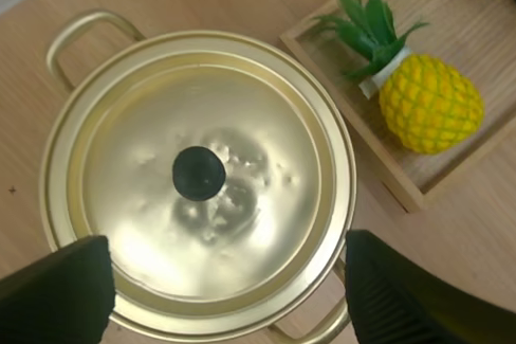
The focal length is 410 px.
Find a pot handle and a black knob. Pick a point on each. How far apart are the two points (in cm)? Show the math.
Pot handle: pixel (75, 28), depth ≈ 21.6 cm
Black knob: pixel (198, 167), depth ≈ 19.9 cm
Difference across the image ≈ 10.1 cm
Depth difference = 21.6 − 19.9 = 1.7 cm
Total distance = √(difference across the image² + depth difference²) = √(10.1² + 1.7²) = 10.2 cm
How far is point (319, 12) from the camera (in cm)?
30.5
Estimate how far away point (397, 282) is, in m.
0.083
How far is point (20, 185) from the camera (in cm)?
28.8
